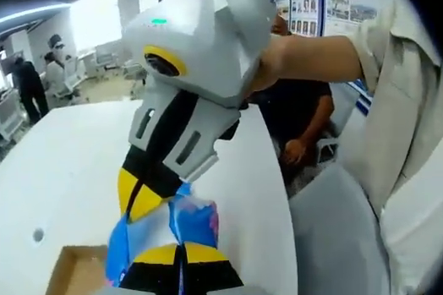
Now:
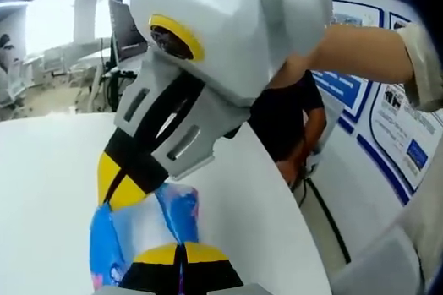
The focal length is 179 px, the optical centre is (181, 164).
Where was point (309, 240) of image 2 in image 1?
[277, 174]
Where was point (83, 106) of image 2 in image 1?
[139, 96]
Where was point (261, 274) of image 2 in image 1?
[235, 179]
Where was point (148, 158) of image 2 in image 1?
moved
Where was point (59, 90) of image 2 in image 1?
[113, 81]
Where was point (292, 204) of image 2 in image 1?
[271, 153]
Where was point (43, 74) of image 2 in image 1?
[96, 68]
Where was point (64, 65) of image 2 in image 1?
[116, 59]
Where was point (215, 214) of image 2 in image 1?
[217, 150]
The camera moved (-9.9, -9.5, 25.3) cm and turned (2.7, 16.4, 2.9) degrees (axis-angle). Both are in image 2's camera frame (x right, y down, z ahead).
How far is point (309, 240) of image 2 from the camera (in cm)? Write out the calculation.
In image 1: (277, 174)
Lens distortion: too large to triangulate
Depth ≈ 23.4 cm
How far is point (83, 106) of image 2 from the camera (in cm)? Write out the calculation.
In image 1: (139, 96)
Lens distortion: too large to triangulate
Depth ≈ 211.4 cm
